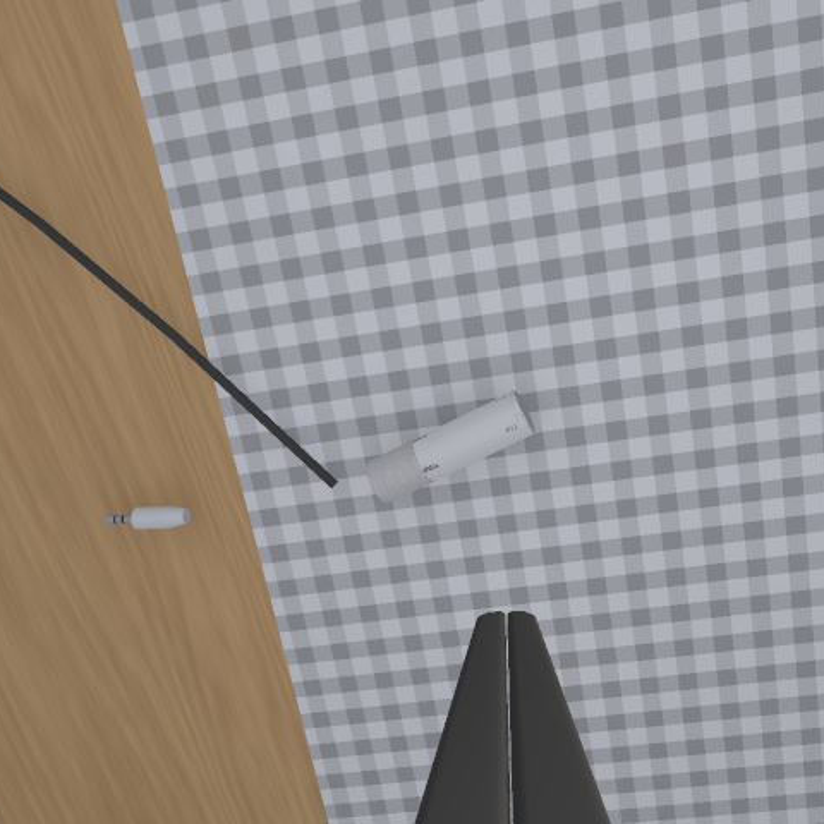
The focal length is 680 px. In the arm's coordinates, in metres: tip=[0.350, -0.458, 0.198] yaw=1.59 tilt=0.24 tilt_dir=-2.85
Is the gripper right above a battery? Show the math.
Battery: at (450, 447)
Where the gripper would land: (523, 436)
Error right in the picture ≈ -0.027 m
Error up in the picture ≈ 0.002 m
Picture right, in the arm's axes = (cos(yaw), sin(yaw)) = (cos(1.59), sin(1.59)) = (-0.019, 1.000)
Picture up, in the arm's axes = (-sin(yaw), cos(yaw)) = (-1.000, -0.019)
Move = error right × picture right + error up × picture up = -0.027 × (-0.019, 1.000) + 0.002 × (-1.000, -0.019) = (-0.001, -0.027) m
Target = tip + move = (0.350, -0.458) + (-0.001, -0.027) = (0.349, -0.485) m
Length of the move = √((-0.001)² + (-0.027)²) = 0.027 m
Lined up (within 0.02 m)? 0.027 ≥ 0.02, so no
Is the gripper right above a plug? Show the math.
Plug: at (153, 517)
Where the gripper would land: (523, 436)
Error right in the picture ≈ -0.153 m
Error up in the picture ≈ -0.030 m
Picture right, in the arm's axes = (cos(yaw), sin(yaw)) = (cos(1.59), sin(1.59)) = (-0.019, 1.000)
Picture up, in the arm's axes = (-sin(yaw), cos(yaw)) = (-1.000, -0.019)
Move = error right × picture right + error up × picture up = -0.153 × (-0.019, 1.000) + (-0.030) × (-1.000, -0.019) = (0.033, -0.152) m
Target = tip + move = (0.350, -0.458) + (0.033, -0.152) = (0.383, -0.610) m
Length of the move = √(0.033² + (-0.152)²) = 0.156 m
Lined up (within 0.02 m)? 0.156 ≥ 0.02, so no
